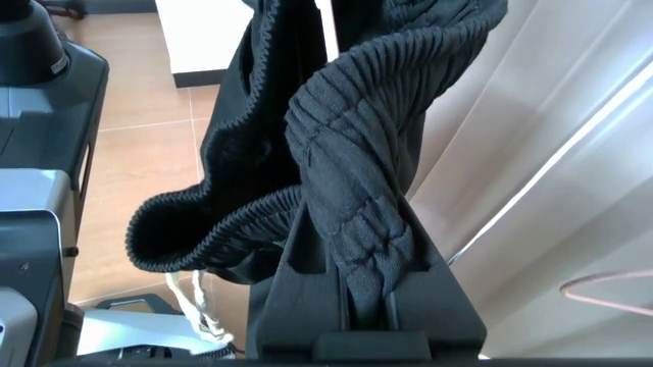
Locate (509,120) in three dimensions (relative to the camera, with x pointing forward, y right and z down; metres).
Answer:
(0.835, 0.468, -0.161)

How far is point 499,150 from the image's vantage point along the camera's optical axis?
34.99 inches

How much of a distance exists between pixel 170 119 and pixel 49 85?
1316mm

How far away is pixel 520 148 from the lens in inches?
32.04

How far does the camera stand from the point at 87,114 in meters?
0.411

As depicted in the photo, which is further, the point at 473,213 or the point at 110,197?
the point at 110,197

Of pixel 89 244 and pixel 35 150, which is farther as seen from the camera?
pixel 89 244

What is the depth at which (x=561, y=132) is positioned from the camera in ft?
2.272

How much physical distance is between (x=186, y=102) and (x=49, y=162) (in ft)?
4.872

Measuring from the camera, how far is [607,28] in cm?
58.9

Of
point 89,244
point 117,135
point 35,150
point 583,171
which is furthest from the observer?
point 117,135

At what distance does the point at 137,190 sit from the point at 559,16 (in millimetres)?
1486

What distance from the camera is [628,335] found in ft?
2.141

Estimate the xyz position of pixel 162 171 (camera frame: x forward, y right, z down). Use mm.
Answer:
(1442, -714, -54)

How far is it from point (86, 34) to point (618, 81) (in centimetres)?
248.6

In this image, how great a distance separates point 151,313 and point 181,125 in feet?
3.290

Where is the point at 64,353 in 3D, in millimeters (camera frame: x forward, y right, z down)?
(361, -289, 188)

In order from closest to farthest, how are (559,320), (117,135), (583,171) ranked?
(583,171) → (559,320) → (117,135)

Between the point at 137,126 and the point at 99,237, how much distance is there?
59.0 centimetres

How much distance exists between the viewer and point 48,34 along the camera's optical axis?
0.395m

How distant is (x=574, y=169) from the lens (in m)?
0.665

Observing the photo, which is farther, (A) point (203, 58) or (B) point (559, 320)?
(A) point (203, 58)

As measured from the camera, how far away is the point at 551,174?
2.352 feet
